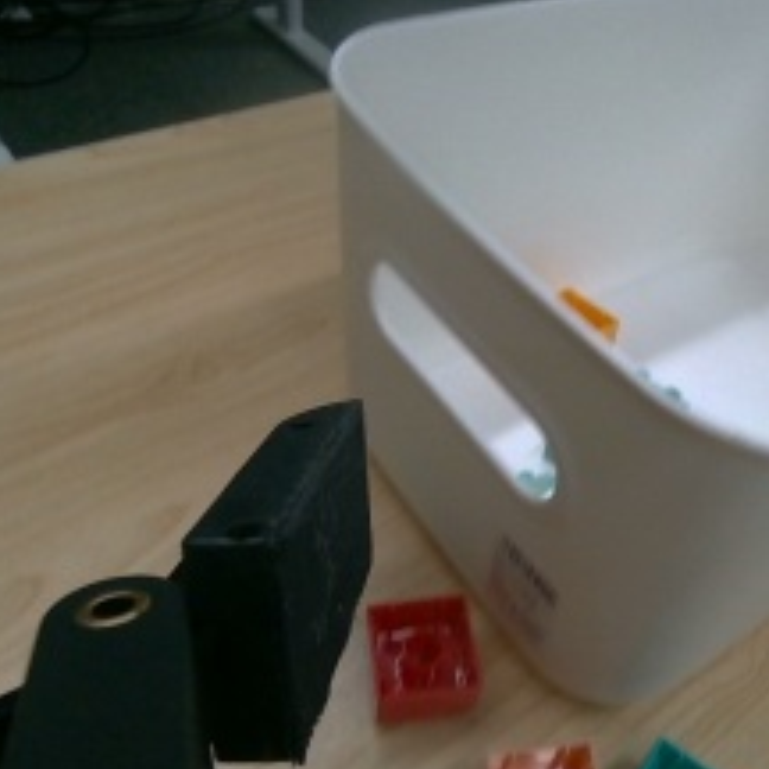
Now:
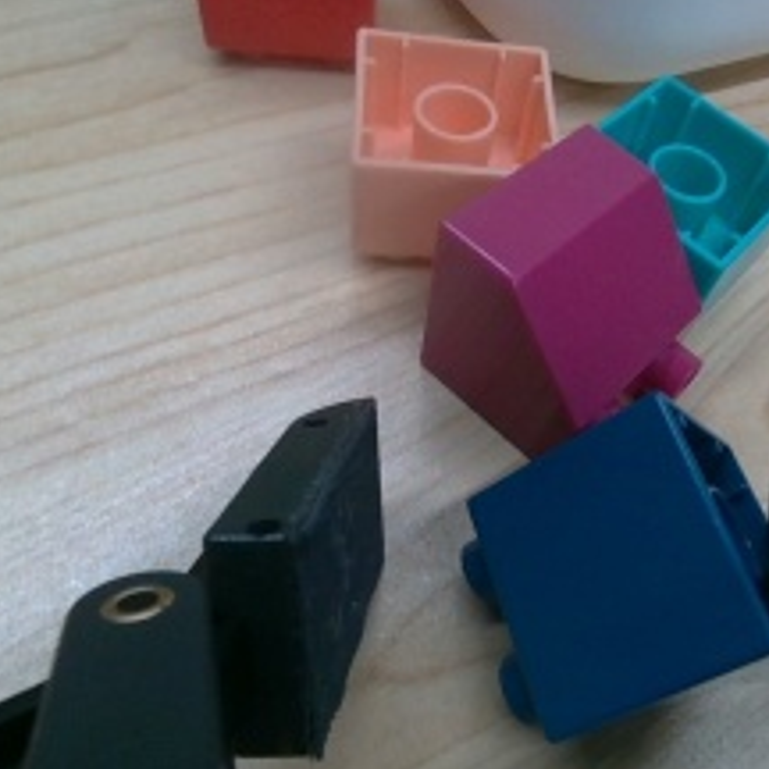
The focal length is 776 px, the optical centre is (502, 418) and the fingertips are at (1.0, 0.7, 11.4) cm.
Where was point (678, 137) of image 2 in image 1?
out of view
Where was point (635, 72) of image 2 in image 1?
[635, 700]
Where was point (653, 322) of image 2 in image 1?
out of view
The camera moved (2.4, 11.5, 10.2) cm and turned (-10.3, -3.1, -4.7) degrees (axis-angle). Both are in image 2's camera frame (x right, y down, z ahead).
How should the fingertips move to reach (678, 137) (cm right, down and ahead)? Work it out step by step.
In image 1: out of view, so can't triangulate
Depth by eye ≈ 13.7 cm
Right of the camera = (x - centre x) × depth / focal length = (678 - 502) × 13.7 / 776 = 3.1 cm
Down from the camera = (y - centre y) × depth / focal length = (137 - 418) × 13.7 / 776 = -5.0 cm
Offset = (right, down, depth) - fingertips = (3.1, -5.0, 13.7) - (1.0, 0.7, 11.4) = (2.1, -5.7, 2.3) cm
Between the fingers? no
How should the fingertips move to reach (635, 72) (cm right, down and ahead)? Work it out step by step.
In image 1: (635, 700)
Lens distortion: small
Corrected for the turn = (635, 700) rotated by (10.3, 3.1, 4.7) degrees = (654, 563)
Disparity in y = 563 - 72 = 491 px
Pixels from centre = 563 - 418 = 145 px
Depth = (focal length × move down - pixels from centre × move ahead) / disparity = (776 × 11.5 - 145 × 10.2) / 491 = (8924 - 1479) / 491 = 7445 / 491 = 15.2 cm
Right of the camera = (x - centre x) × depth / focal length = (635 - 502) × 15.2 / 776 = 2.6 cm
Down from the camera = (y - centre y) × depth / focal length = (72 - 418) × 15.2 / 776 = -6.8 cm
Offset = (right, down, depth) - fingertips = (2.6, -6.8, 15.2) - (1.0, 0.7, 11.4) = (1.6, -7.5, 3.8) cm
Between the fingers? no
